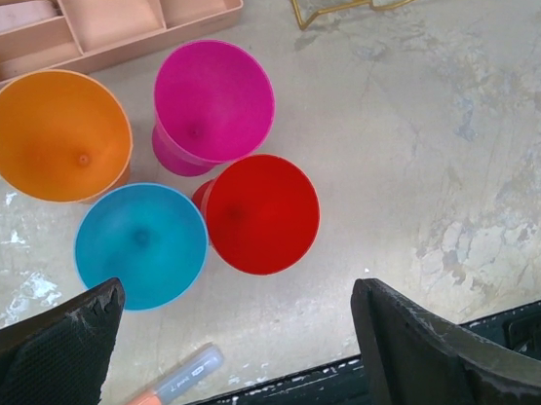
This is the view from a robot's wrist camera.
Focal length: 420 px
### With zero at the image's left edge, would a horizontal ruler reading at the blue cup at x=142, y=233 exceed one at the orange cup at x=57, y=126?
yes

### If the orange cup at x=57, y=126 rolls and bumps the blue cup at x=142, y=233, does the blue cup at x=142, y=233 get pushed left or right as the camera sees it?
right

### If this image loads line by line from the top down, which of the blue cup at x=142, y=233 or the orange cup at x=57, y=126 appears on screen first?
the orange cup

